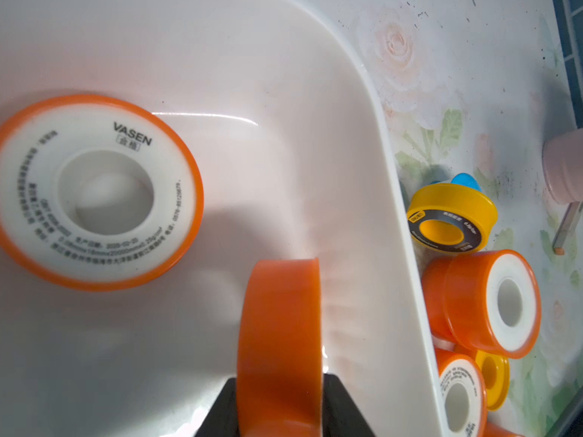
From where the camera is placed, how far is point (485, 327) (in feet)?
0.570

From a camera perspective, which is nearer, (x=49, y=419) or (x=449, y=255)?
(x=49, y=419)

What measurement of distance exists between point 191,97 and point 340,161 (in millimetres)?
80

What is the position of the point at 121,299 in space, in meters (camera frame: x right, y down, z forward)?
(-0.077, 0.034, 0.109)

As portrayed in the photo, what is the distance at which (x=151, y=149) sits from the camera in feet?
0.335

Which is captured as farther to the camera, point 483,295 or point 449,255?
point 449,255

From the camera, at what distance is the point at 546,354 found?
1.011ft

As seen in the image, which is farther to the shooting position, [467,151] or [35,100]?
[467,151]

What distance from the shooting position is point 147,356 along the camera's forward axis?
0.360ft

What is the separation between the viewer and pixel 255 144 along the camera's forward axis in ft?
0.496

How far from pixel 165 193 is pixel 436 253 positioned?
22.1 cm

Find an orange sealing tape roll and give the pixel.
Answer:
(281, 326)

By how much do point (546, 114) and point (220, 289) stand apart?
0.523 metres

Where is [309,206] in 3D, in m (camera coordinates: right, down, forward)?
(0.010, -0.006, 0.155)

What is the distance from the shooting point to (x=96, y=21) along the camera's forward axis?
8.2 centimetres

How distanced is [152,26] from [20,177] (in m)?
0.066

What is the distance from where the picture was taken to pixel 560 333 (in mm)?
333

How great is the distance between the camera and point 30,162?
84mm
